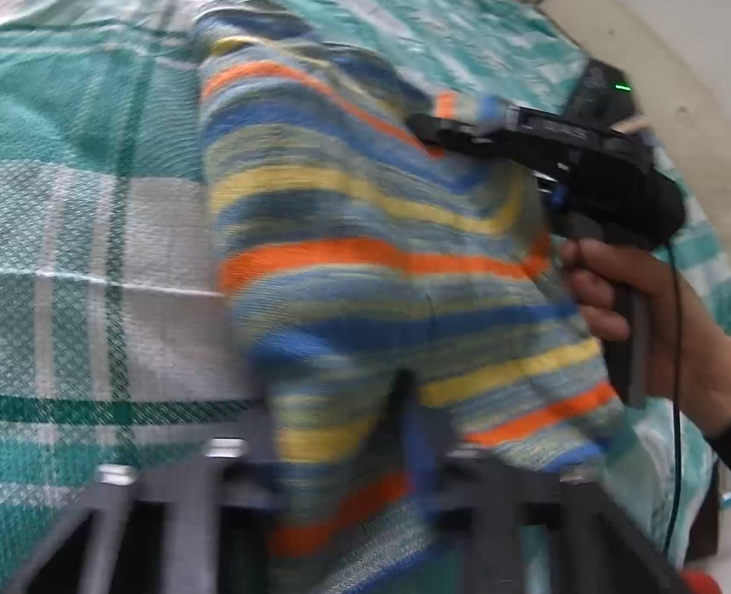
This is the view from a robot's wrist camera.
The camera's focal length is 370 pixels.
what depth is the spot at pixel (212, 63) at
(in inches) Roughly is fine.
That's 5 inches.
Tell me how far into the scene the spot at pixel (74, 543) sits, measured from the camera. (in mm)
44 millimetres, roughly.
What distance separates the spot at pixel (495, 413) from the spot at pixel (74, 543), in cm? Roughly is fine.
Around 14 centimetres.
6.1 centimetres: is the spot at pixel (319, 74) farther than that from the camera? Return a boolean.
true
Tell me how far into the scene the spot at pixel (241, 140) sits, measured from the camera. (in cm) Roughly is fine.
About 10 centimetres from the camera.
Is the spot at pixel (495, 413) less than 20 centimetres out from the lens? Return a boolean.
true
